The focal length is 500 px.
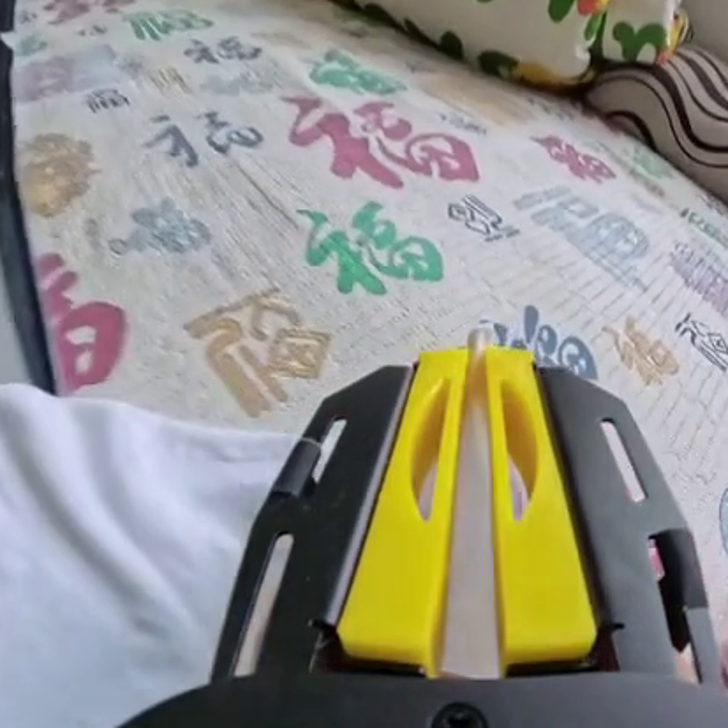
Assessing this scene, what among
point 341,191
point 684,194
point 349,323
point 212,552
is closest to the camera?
point 212,552

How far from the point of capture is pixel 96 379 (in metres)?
0.269

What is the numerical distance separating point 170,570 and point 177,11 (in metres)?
0.965

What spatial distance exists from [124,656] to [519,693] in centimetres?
19.3

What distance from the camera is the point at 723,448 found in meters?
0.323

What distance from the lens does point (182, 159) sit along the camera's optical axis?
0.431 m

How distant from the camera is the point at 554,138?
0.693m

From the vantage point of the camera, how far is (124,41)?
24.89 inches

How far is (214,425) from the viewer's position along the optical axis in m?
0.267

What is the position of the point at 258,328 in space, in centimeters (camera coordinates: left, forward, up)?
(6.8, 31.6, 2.2)

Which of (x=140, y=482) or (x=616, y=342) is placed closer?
(x=140, y=482)

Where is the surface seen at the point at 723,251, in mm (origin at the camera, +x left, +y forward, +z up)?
(-518, 581, 164)

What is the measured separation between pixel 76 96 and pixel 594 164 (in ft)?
2.374

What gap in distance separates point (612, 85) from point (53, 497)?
1.141 meters

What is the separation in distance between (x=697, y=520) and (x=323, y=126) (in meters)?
0.527

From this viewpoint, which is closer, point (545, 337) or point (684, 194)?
point (545, 337)

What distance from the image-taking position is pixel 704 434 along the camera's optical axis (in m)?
0.329

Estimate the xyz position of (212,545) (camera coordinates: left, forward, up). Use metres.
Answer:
(0.073, 0.223, -0.084)

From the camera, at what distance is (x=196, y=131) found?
471 mm

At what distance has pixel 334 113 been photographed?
553 millimetres

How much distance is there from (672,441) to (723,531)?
0.078m

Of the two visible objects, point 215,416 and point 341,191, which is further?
point 341,191

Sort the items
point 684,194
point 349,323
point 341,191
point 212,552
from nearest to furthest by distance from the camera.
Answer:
point 212,552, point 349,323, point 341,191, point 684,194
